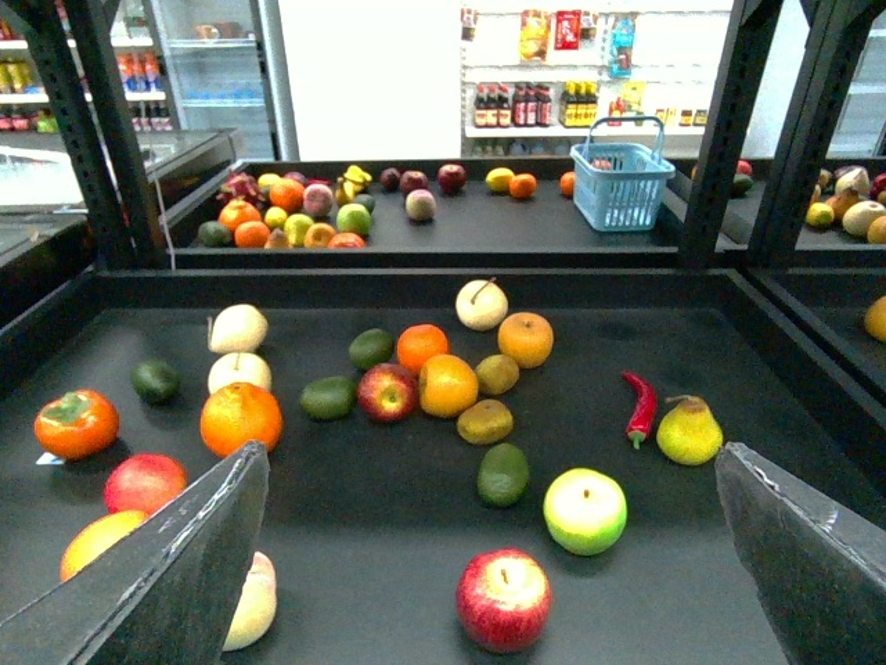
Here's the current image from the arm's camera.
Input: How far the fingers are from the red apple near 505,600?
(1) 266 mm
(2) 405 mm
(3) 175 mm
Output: 2
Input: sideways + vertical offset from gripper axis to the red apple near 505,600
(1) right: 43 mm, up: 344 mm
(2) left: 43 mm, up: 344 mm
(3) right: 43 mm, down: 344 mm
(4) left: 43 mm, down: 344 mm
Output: 3
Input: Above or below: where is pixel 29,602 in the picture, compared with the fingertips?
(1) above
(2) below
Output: 2
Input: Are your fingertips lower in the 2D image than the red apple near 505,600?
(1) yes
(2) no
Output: 2
